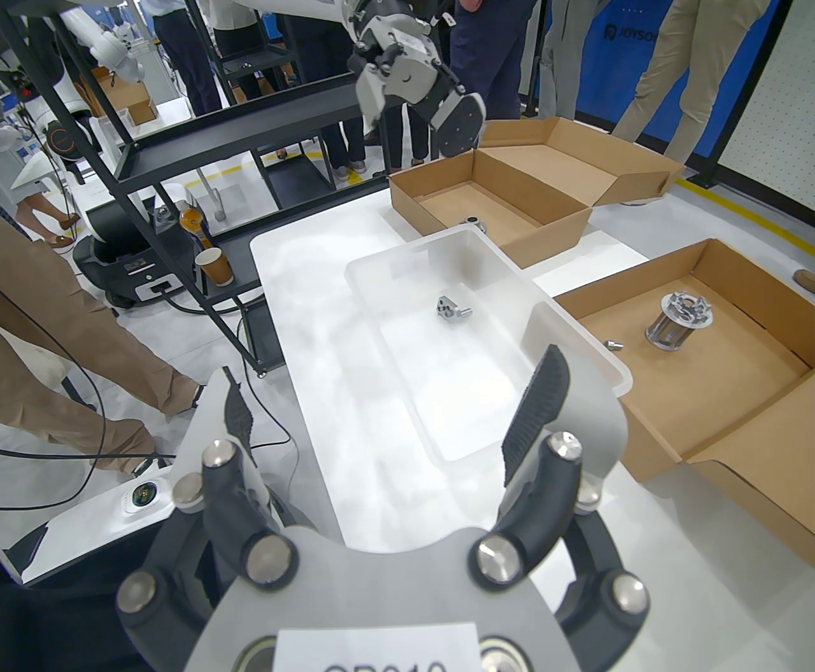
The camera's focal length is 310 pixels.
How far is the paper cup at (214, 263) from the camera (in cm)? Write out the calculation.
Actual span ≈ 11.7 cm
Opposite edges: (203, 251), (232, 281)
Span in the image = √((232 − 203)² + (281 − 251)²) = 42 px
Depth = focal length × actual span ÷ span in the image = 310 × 11.7 ÷ 42 = 86.4 cm
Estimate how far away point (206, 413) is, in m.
0.090
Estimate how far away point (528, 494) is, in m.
0.070
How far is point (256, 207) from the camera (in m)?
2.053
